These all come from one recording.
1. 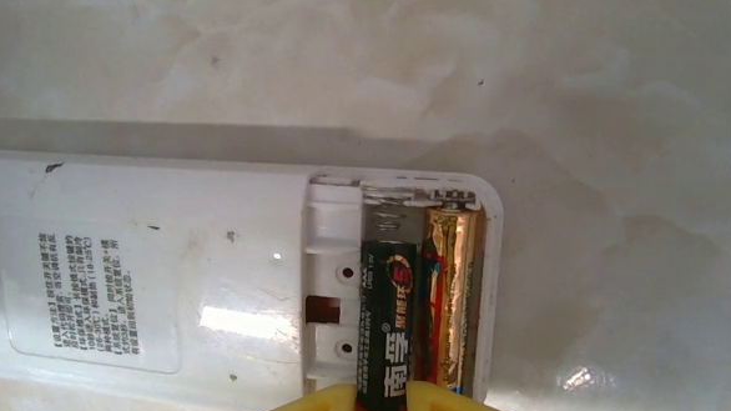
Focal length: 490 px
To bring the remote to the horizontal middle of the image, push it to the right.
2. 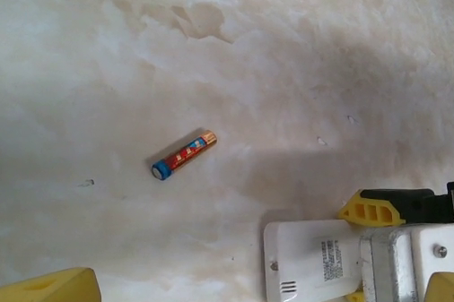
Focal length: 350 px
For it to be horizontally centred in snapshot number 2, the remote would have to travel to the left.
